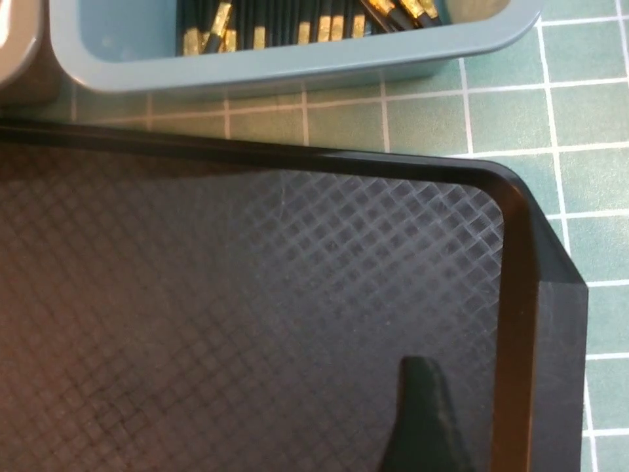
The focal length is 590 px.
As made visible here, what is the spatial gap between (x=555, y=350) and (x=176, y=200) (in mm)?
225

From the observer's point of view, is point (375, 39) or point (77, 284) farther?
point (77, 284)

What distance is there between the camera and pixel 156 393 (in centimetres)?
33.3

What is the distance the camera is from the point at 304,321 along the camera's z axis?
0.334 meters

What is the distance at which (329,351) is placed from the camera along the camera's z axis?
0.329 meters

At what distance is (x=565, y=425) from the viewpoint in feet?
0.925

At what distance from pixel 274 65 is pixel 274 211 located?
0.098 metres

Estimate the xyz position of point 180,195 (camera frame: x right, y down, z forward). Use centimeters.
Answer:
(-7.9, -2.4, 35.5)

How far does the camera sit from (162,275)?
346 millimetres

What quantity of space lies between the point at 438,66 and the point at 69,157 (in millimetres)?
227

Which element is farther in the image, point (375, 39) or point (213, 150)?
point (213, 150)

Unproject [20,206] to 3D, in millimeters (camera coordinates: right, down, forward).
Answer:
(-175, -17, 363)

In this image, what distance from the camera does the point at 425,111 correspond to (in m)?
0.355

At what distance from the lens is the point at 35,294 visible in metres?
0.351

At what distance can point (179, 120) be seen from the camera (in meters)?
0.367

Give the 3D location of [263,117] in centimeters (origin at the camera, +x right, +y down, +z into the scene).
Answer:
(-3.1, -7.2, 36.3)

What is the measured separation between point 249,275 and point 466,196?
0.133 meters

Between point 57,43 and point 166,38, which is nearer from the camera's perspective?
point 57,43

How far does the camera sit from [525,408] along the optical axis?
29.0 centimetres

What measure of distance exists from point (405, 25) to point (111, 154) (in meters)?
0.191

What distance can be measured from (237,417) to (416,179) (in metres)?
0.168
